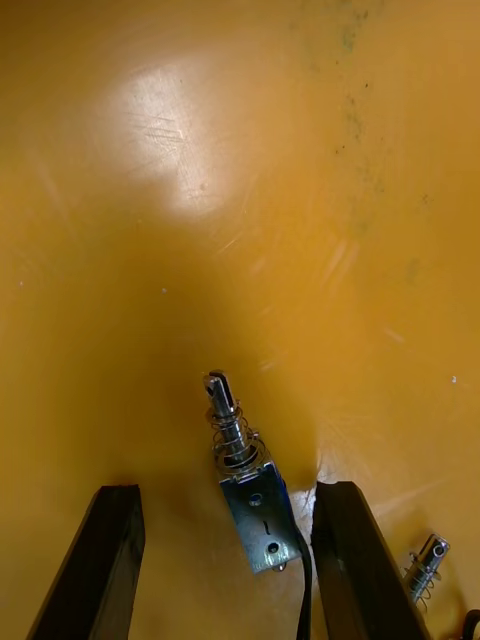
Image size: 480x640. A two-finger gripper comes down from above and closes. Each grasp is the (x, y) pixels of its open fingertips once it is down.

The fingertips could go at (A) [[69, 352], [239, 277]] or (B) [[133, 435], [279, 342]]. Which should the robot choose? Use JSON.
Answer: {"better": "B", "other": "misses"}

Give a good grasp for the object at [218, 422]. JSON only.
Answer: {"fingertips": [[173, 488], [307, 431]]}

